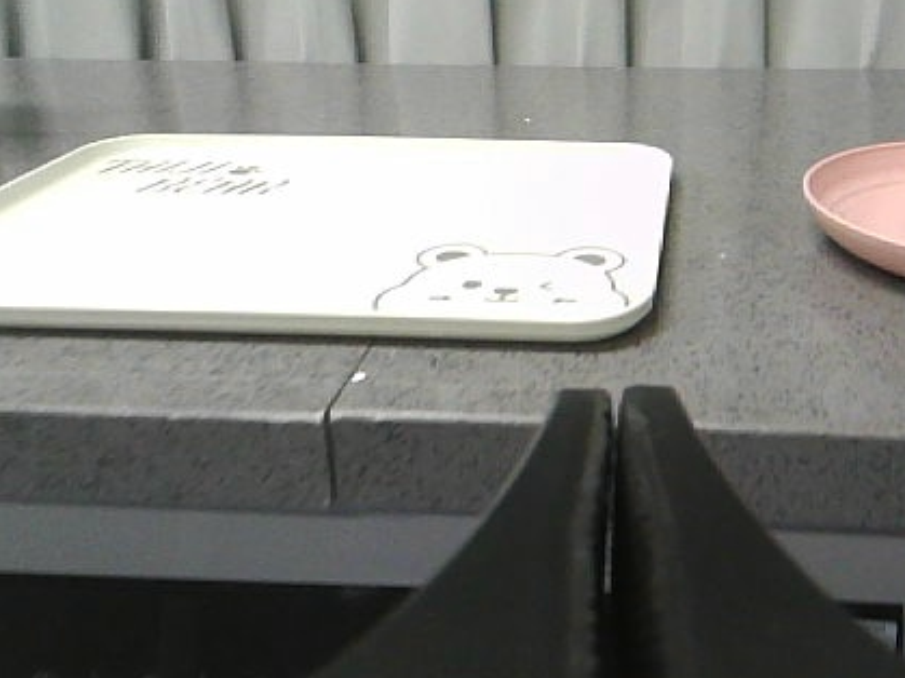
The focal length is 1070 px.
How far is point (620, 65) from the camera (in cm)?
100.1
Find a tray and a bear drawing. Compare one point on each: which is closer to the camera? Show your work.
Tray: pixel (255, 234), depth ≈ 56.4 cm
Bear drawing: pixel (461, 275), depth ≈ 51.0 cm
Depths: 51.0 < 56.4
Closer: bear drawing
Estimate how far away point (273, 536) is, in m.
0.427
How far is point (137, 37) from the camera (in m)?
1.044
